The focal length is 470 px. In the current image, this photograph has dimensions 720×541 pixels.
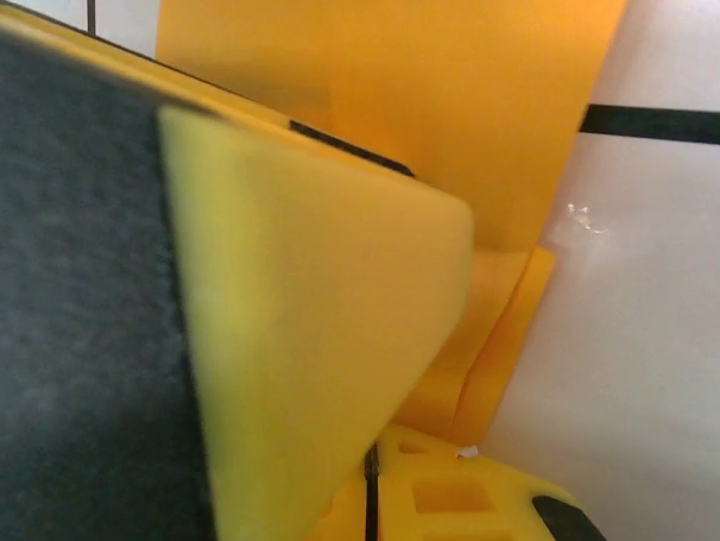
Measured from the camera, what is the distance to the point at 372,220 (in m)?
0.041

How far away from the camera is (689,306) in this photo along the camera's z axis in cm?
6.2

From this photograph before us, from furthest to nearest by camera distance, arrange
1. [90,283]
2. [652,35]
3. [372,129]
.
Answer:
1. [372,129]
2. [652,35]
3. [90,283]

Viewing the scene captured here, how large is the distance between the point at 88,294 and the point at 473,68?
62 mm

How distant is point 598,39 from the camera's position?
0.062 metres

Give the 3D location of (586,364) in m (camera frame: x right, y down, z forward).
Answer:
(0.034, 0.014, 0.070)

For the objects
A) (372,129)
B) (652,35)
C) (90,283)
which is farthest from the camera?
(372,129)

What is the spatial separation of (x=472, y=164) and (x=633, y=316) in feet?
0.106

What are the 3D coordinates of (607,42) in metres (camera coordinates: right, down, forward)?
(0.033, -0.030, 0.062)

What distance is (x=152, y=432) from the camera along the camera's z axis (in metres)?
0.032

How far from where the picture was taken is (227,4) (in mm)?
96

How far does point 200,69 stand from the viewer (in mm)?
103

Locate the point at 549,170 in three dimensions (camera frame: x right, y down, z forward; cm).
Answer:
(2.7, -1.4, 6.7)

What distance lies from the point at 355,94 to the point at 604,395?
6.4 cm

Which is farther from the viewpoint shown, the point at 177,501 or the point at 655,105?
the point at 655,105

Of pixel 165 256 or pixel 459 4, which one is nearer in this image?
pixel 165 256

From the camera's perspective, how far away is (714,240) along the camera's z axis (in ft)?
0.197

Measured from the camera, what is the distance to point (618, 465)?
70 mm

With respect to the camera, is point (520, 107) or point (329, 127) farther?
point (329, 127)

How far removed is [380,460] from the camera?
0.073 metres
